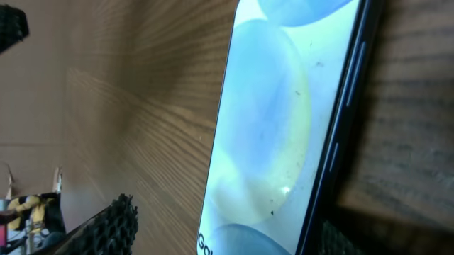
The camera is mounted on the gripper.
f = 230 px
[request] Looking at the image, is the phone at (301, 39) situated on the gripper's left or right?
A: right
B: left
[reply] A
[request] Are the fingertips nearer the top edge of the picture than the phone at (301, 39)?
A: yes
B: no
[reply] B
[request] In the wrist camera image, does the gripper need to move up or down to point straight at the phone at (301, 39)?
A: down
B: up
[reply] B
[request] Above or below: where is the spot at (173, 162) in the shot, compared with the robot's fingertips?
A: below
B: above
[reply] B
